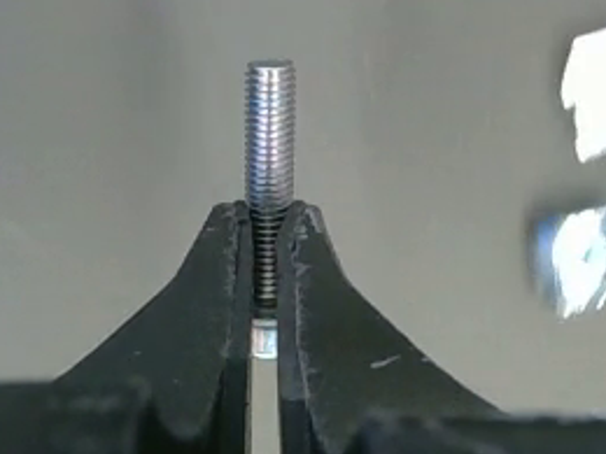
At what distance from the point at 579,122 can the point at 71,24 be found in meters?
0.11

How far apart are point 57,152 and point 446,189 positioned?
0.09 metres

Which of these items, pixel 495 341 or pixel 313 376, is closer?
pixel 313 376

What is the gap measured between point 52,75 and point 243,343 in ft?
0.39

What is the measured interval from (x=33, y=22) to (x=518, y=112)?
108mm

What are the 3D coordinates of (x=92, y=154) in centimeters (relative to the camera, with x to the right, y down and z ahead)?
(-4.7, -1.6, 20.0)

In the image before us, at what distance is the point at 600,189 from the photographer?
211mm

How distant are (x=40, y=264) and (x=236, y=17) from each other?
0.07m

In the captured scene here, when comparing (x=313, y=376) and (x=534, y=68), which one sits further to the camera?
(x=534, y=68)

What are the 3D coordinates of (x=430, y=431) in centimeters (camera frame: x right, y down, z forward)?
(0.5, 0.7, 3.4)

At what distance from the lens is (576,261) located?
0.696ft

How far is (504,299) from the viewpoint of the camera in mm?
219

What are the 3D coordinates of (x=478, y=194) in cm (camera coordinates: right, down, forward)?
(4.0, -0.8, 21.0)

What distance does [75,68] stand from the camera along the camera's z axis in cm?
19.3

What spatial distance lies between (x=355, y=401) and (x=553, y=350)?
0.16 m

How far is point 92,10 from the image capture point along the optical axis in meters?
0.19

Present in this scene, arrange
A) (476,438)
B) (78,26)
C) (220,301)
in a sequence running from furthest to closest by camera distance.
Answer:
(78,26), (220,301), (476,438)

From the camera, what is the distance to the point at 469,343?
8.78 inches

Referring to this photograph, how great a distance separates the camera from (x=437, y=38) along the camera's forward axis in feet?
0.65

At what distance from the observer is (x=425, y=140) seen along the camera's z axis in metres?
0.20

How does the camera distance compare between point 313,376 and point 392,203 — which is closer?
point 313,376

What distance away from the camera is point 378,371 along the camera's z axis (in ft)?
0.28

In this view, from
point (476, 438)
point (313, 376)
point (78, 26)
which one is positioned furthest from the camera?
point (78, 26)
